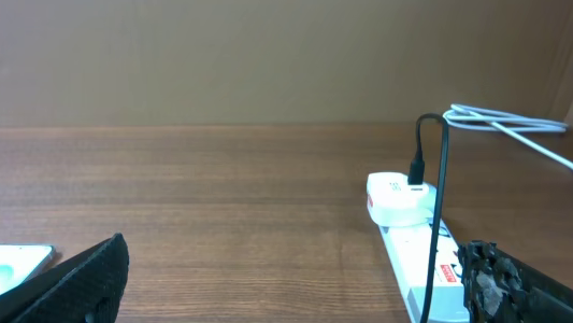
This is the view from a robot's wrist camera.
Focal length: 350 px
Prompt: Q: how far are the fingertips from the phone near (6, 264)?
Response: The fingertips are 371 mm from the phone near (6, 264).

